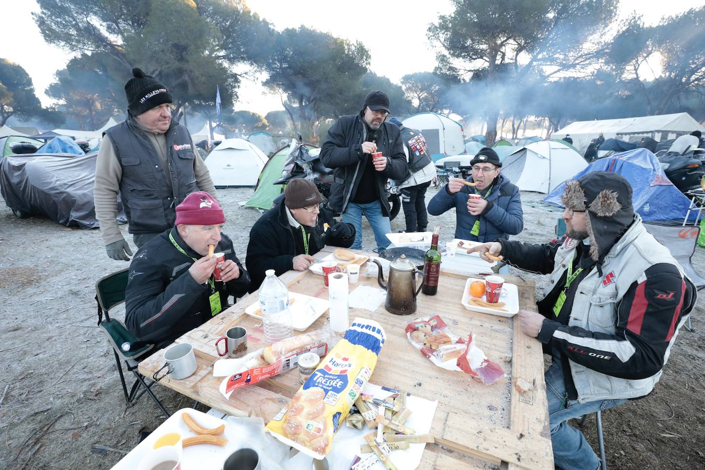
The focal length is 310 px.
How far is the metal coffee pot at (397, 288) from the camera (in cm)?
179.4
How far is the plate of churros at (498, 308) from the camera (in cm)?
191.6
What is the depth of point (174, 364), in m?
1.349
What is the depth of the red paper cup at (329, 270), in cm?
222.9
